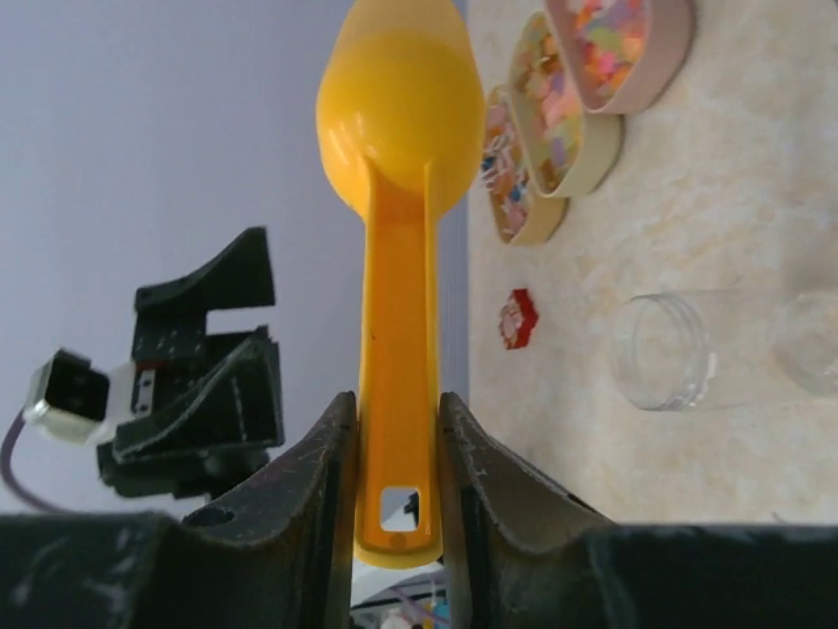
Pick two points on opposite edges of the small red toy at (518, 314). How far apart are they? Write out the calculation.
Physical size ≈ 7.2 cm
Opposite edges: (518, 288), (518, 347)
Size in the image = 347 - 288 = 59 px
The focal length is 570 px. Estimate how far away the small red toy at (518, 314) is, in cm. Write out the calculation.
Distance = focal length · physical size / size in the image = 570 · 7.2 / 59 = 69.6 cm
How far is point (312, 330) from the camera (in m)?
0.884
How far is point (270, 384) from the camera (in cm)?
33.8
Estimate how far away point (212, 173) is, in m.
0.825
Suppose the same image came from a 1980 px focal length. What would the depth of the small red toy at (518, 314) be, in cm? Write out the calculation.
Distance = focal length · physical size / size in the image = 1980 · 7.2 / 59 = 241.6 cm
